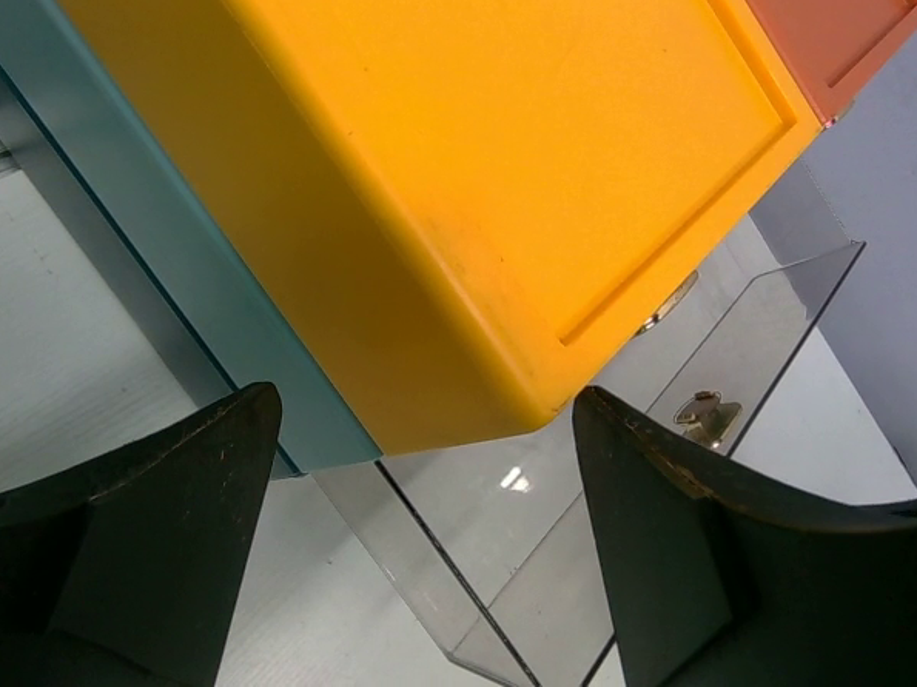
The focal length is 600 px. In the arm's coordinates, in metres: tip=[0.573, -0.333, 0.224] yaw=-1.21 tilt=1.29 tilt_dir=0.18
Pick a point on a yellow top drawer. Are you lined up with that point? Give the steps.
Yellow top drawer: at (470, 156)
Spot straight below the gripper: (425, 395)
Offset right in the picture ~ -0.014 m, after correcting for the viewing angle (in raw pixels, the point is right of the landing spot)
Offset up in the picture ~ 0.039 m
Picture right, in the arm's axes = (cos(yaw), sin(yaw)) = (cos(-1.21), sin(-1.21)) = (0.353, -0.936)
Picture up, in the arm's axes = (-sin(yaw), cos(yaw)) = (0.936, 0.353)
Move = offset right * picture right + offset up * picture up = -0.014 * (0.353, -0.936) + 0.039 * (0.936, 0.353) = (0.032, 0.027) m
Goal = tip + move = (0.573, -0.333) + (0.032, 0.027) = (0.605, -0.306) m
Length of the move = sqrt(0.032**2 + 0.027**2) = 0.042 m
Lined up (within 0.02 m)? 0.042 >= 0.02, so no
